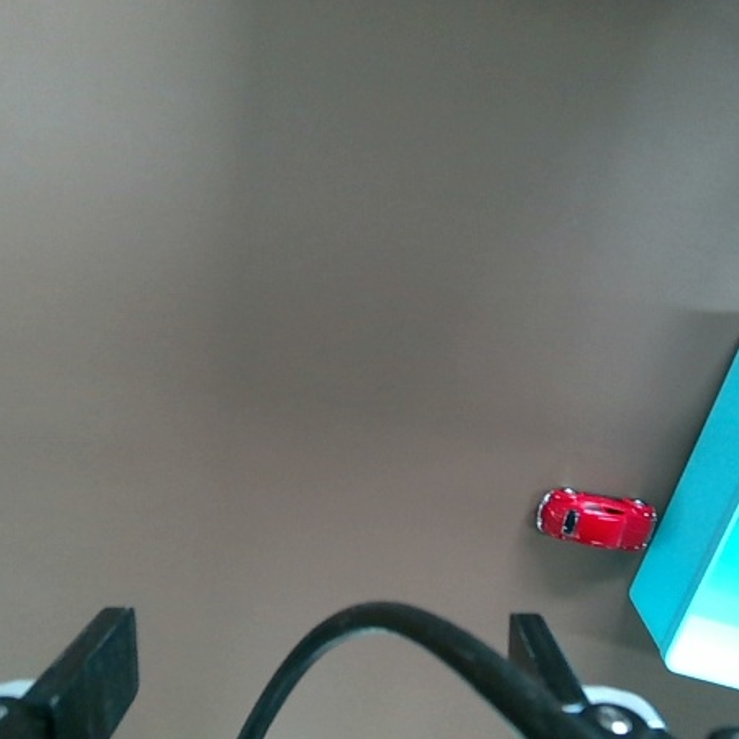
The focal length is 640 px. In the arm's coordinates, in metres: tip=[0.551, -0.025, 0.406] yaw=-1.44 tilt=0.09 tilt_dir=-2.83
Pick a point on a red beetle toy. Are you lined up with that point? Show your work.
Red beetle toy: pixel (600, 521)
Going straight down, the gripper lands at: (328, 619)
Offset right in the picture ~ 0.214 m
Offset up in the picture ~ -0.126 m (measured in the arm's xy plane; from this camera angle, the point appears above the landing spot)
Picture right, in the arm's axes = (cos(yaw), sin(yaw)) = (cos(-1.44), sin(-1.44)) = (0.130, -0.991)
Picture up, in the arm's axes = (-sin(yaw), cos(yaw)) = (0.991, 0.130)
Move = offset right * picture right + offset up * picture up = 0.214 * (0.130, -0.991) + (-0.126) * (0.991, 0.130) = (-0.097, -0.228) m
New position = tip + move = (0.551, -0.025) + (-0.097, -0.228) = (0.454, -0.253) m
Length of the move = sqrt((-0.097)**2 + (-0.228)**2) = 0.248 m
Lined up (within 0.02 m)? 0.248 >= 0.02, so no
